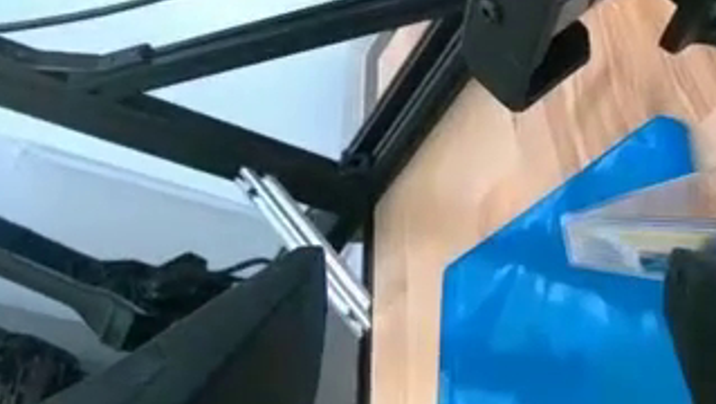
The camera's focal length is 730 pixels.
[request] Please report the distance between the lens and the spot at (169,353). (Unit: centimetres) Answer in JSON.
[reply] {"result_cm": 7.4}
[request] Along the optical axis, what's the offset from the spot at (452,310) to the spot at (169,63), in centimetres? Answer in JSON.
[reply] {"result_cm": 11.7}
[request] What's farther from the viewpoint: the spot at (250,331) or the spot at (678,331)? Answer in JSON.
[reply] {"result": "spot at (678,331)"}
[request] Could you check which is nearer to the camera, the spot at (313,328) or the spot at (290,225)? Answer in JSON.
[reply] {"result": "spot at (313,328)"}
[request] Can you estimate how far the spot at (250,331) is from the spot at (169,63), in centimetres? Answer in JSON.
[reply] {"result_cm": 44.7}
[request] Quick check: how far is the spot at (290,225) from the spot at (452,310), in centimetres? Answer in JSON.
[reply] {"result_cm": 21.9}
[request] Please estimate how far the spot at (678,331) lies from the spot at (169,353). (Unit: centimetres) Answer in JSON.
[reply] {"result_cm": 6.8}
